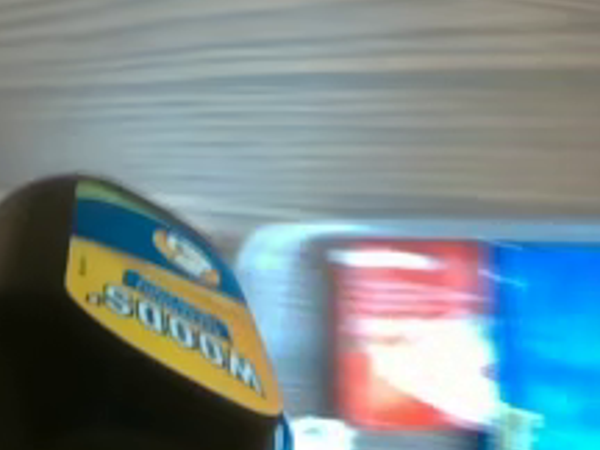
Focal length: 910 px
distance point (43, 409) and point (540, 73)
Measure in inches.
17.2 in.
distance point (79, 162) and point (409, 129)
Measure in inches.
6.6 in.
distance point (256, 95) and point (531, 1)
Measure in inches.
6.1 in.
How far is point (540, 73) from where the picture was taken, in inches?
19.5 in.
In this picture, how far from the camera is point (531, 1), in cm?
49.5 cm.
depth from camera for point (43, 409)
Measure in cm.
9.7 cm.
